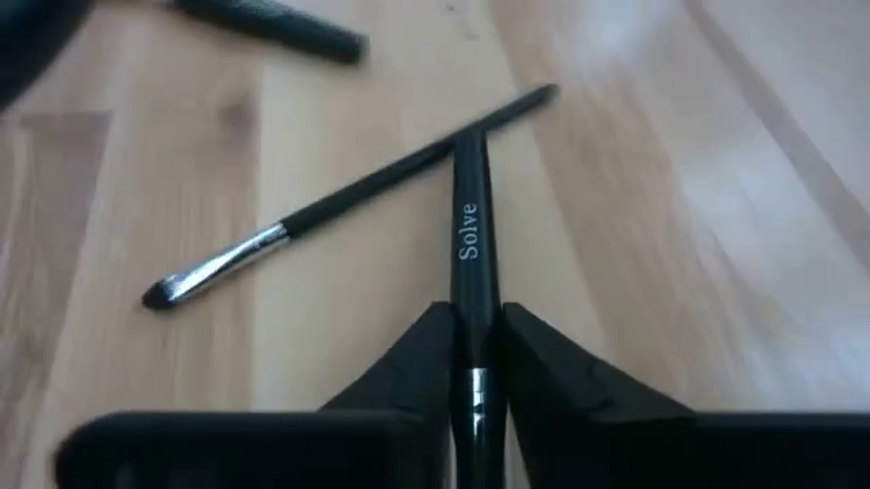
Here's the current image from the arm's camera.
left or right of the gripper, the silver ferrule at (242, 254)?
left

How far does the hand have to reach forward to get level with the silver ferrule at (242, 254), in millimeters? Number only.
10

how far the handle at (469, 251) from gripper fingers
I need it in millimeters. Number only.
19

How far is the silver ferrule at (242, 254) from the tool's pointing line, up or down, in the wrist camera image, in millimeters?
15 up

